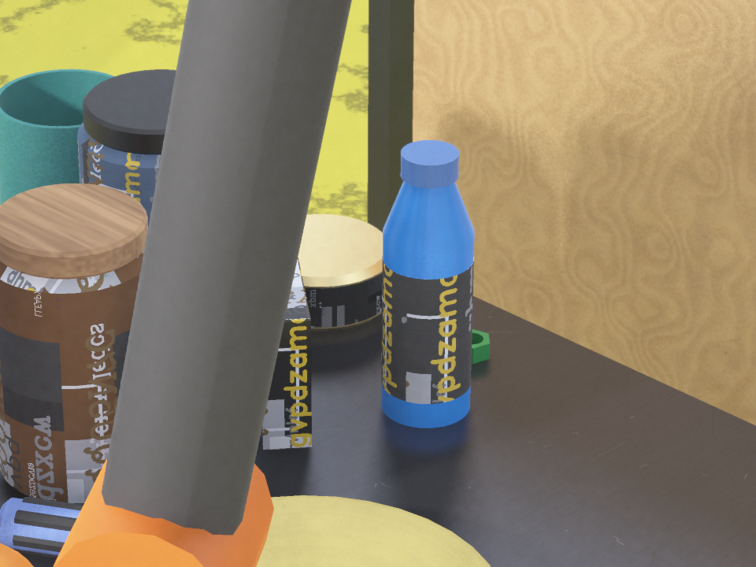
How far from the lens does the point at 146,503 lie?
3.390ft

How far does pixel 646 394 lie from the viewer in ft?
4.948

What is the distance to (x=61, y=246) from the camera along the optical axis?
1.342 meters

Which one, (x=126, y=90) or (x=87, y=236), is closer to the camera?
(x=87, y=236)

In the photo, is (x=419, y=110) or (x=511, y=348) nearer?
(x=511, y=348)

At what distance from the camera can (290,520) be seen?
1.366 meters

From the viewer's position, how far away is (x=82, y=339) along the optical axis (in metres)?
1.355

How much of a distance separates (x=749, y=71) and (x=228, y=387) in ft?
2.477

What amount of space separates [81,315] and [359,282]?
0.808 feet

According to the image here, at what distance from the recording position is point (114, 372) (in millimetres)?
1371

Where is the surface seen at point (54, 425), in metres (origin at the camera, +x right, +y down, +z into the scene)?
(-0.161, 0.071, 1.378)

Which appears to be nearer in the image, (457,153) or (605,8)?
(457,153)

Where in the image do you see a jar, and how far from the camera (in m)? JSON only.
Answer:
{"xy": [64, 331], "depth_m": 1.352}

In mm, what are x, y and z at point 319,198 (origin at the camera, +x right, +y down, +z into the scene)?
(-72, -104, 3394)

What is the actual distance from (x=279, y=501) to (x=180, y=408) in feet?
1.208

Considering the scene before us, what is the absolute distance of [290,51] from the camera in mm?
937

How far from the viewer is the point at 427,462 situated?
4.746 ft

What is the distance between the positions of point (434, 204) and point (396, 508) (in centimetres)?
16.3
